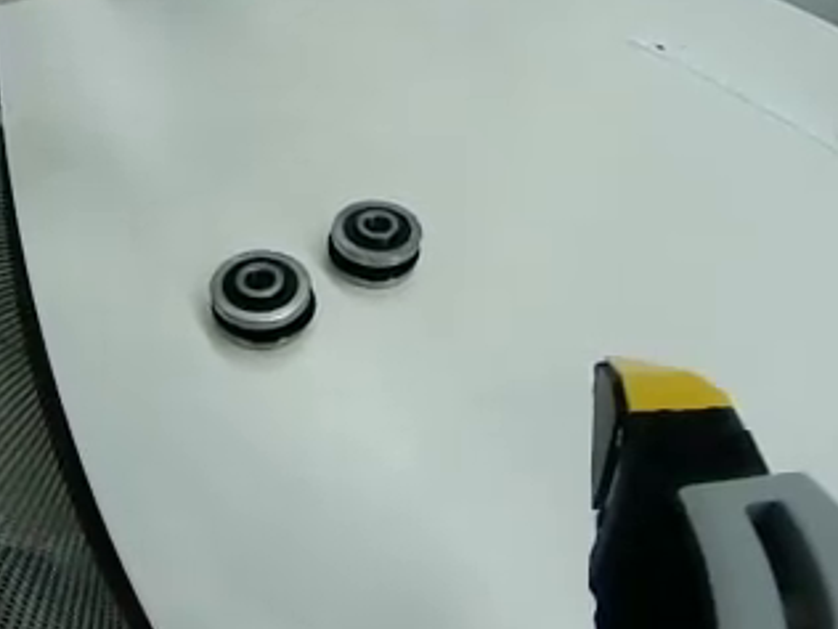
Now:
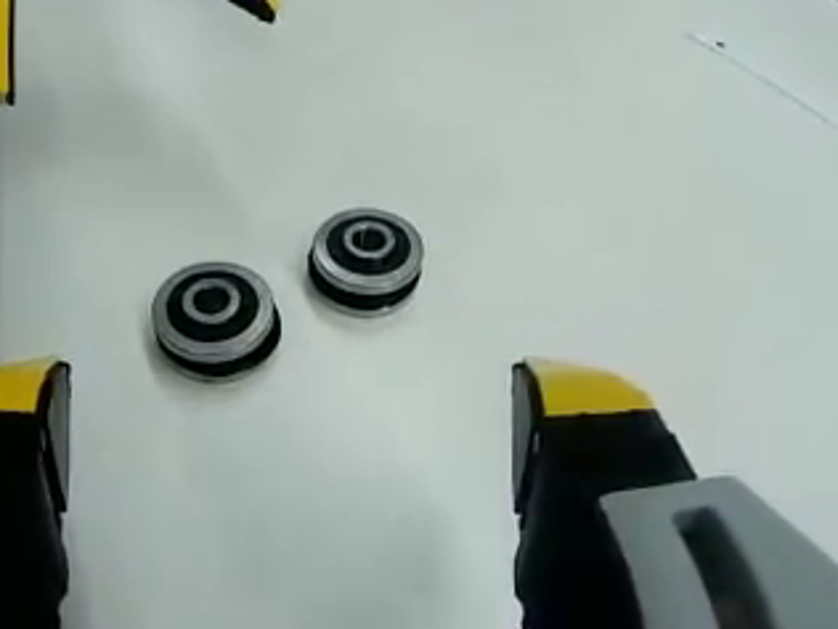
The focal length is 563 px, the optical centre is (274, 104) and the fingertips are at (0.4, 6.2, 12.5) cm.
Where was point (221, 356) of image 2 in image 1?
[271, 324]
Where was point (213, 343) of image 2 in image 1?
[264, 313]
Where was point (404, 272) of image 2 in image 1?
[407, 248]
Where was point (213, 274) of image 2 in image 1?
[258, 259]
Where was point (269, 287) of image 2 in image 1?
[303, 267]
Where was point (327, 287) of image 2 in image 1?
[346, 264]
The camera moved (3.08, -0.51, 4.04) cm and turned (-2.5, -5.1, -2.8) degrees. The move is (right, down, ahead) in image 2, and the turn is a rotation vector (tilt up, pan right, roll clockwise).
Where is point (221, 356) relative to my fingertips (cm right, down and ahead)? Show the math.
In image 1: (271, 324)
Lens distortion: noticeable, but triangulation still works here
Without the rotation = (271, 324) rotated by (2.5, 5.1, 2.8) degrees = (311, 297)
Parallax in x = 311 - 221 = 90 px
Pixels from centre = 311 - 274 = 37 px
Depth = (focal length × move right - pixels from centre × move ahead) / parallax = (563 × 3.08 - 37 × 4.04) / 90 = (1734.04 - 149.48) / 90 = 1584.56 / 90 = 17.6 cm
Right of the camera ≈ -1.8 cm
Down from the camera ≈ 8.5 cm
Offset = (right, down, depth) - fingertips = (-1.8, 8.5, 17.6) - (0.4, 6.2, 12.5) = (-2.2, 2.3, 5.1) cm
Between the fingers? no
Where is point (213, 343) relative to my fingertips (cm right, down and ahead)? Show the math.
In image 1: (264, 313)
Lens distortion: noticeable, but triangulation still works here
Without the rotation = (264, 313) rotated by (2.5, 5.1, 2.8) degrees = (304, 286)
Parallax in x = 304 - 213 = 91 px
Pixels from centre = 304 - 274 = 30 px
Depth = (focal length × move right - pixels from centre × move ahead) / parallax = (563 × 3.08 - 30 × 4.04) / 91 = (1734.04 - 121.2) / 91 = 1612.84 / 91 = 17.7 cm
Right of the camera ≈ -2.1 cm
Down from the camera ≈ 8.1 cm
Offset = (right, down, depth) - fingertips = (-2.1, 8.1, 17.7) - (0.4, 6.2, 12.5) = (-2.5, 1.9, 5.2) cm
Between the fingers? no
